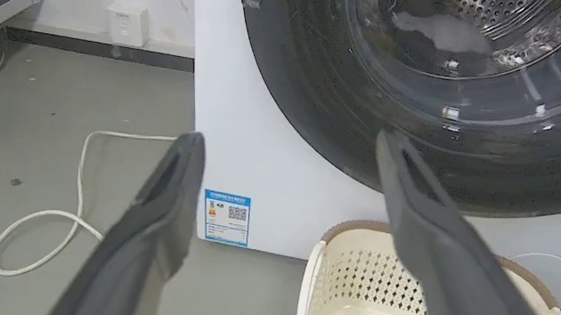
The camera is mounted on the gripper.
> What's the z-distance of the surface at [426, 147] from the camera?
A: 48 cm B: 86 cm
A
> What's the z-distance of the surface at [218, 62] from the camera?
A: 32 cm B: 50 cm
B
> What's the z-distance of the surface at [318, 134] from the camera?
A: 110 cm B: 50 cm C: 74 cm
B
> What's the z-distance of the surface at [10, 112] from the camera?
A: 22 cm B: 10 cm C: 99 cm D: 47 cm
C
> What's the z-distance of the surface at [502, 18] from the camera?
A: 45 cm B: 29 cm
A
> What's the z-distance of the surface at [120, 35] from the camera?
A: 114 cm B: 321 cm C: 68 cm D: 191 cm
A
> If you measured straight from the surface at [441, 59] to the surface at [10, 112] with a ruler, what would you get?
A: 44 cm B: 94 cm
B
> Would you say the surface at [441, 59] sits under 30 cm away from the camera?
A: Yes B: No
B
